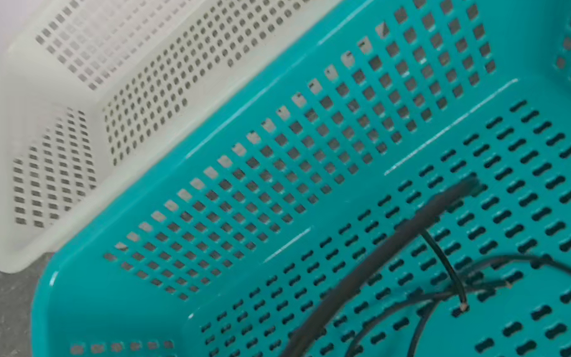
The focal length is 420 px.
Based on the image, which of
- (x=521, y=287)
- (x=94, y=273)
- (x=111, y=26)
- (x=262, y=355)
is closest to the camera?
(x=521, y=287)

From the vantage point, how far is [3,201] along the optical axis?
30.8 centimetres

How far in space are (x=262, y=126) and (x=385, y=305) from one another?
4.80 inches

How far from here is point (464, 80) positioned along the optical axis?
0.846 ft

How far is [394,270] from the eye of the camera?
26.3 centimetres

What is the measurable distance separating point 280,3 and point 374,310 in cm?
26.6

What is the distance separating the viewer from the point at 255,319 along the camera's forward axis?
290 mm

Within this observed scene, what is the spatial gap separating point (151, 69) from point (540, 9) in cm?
34.8

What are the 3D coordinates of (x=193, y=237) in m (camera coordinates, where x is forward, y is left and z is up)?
(0.270, 0.061, -0.036)

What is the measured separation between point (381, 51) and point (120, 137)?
0.976ft

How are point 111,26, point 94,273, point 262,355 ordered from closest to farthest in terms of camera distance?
1. point 94,273
2. point 262,355
3. point 111,26

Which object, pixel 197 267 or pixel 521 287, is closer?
pixel 521 287

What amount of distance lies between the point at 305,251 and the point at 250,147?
0.293ft

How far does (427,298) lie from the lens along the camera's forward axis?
24.4 centimetres

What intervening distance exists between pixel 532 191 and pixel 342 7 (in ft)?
0.454

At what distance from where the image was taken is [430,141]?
278 millimetres

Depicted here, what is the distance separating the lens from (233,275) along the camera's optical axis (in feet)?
0.991

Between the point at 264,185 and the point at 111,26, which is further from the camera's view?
the point at 111,26

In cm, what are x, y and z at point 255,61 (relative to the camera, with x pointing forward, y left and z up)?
(22.8, 1.7, 6.0)

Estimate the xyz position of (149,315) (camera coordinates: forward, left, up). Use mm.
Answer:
(291, 98, -91)

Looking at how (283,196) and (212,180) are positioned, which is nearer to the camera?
(212,180)

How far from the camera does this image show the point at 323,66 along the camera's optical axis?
22.1 centimetres

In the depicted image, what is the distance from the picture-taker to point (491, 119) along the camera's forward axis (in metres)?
0.267
